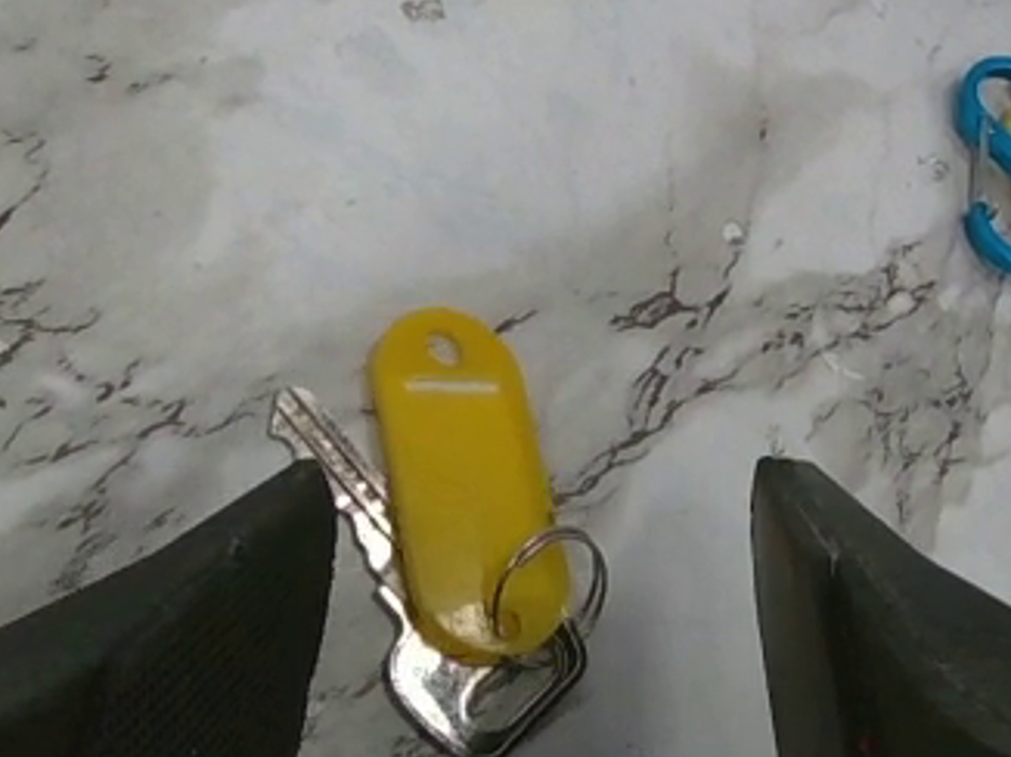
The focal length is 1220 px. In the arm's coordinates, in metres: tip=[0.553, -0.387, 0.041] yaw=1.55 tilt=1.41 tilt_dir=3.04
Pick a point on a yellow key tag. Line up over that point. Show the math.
Yellow key tag: at (460, 445)
Spot straight below the gripper: (505, 518)
Offset right in the image ~ -0.006 m
Offset up in the image ~ 0.010 m
Image right, in the arm's axes = (cos(yaw), sin(yaw)) = (cos(1.55), sin(1.55)) = (0.021, 1.000)
Image up, in the arm's axes = (-sin(yaw), cos(yaw)) = (-1.000, 0.021)
Move = offset right * image right + offset up * image up = -0.006 * (0.021, 1.000) + 0.010 * (-1.000, 0.021) = (-0.010, -0.006) m
Goal = tip + move = (0.553, -0.387) + (-0.010, -0.006) = (0.543, -0.393) m
Length of the move = sqrt((-0.010)**2 + (-0.006)**2) = 0.012 m
Already lined up (within 0.02 m)? 0.012 < 0.02, so yes
